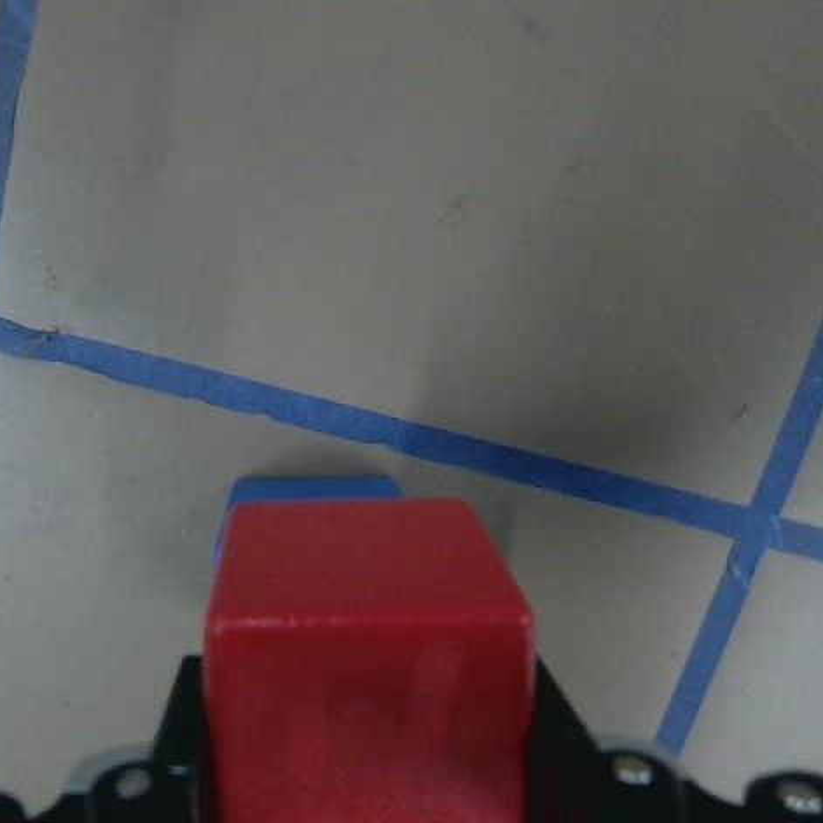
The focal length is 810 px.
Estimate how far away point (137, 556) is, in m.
0.243
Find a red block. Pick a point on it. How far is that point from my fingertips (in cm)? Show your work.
Where the fingertips would meet: at (356, 696), depth ≈ 16.0 cm
Red block: at (369, 638), depth ≈ 12.2 cm
Forward = object depth - fingertip depth = 12.2 - 16.0 = -3.8 cm
Right of the fingertips ≈ -0.1 cm
Down from the fingertips ≈ -2.2 cm
Total distance = √(forward² + right² + down²) = √((-3.8)² + (-0.1)² + (-2.2)²) = 4.4 cm
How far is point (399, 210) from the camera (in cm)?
22.1
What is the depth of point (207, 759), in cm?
12.8
